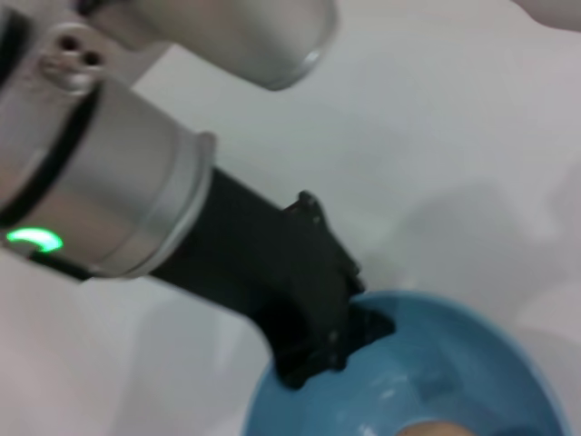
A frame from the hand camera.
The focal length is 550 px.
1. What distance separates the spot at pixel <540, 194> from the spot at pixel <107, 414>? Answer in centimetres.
36.5 centimetres.
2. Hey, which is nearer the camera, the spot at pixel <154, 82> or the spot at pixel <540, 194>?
The spot at pixel <540, 194>.
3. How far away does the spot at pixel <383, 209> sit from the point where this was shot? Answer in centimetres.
43.4 centimetres.
